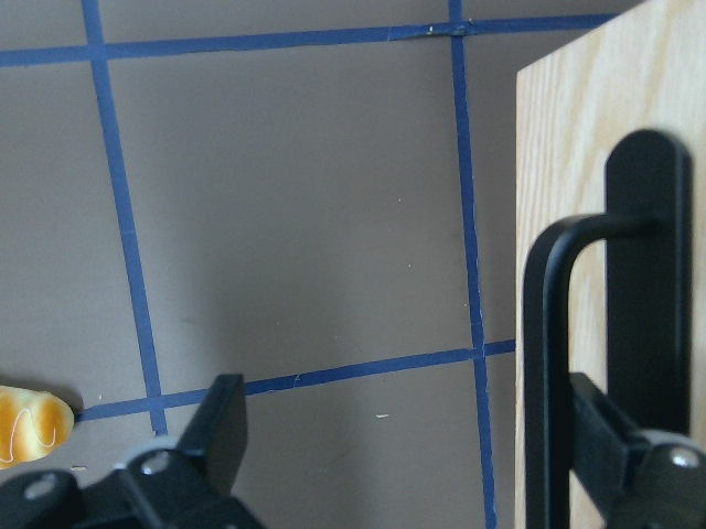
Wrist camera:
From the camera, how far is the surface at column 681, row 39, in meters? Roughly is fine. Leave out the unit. 0.14
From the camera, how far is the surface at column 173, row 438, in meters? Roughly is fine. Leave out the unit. 0.37
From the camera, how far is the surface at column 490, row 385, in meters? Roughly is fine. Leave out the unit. 0.40
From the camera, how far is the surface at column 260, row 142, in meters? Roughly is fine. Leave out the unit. 0.35
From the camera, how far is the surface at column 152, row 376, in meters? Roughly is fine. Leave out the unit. 0.36
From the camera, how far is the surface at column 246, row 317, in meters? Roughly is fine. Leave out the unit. 0.36
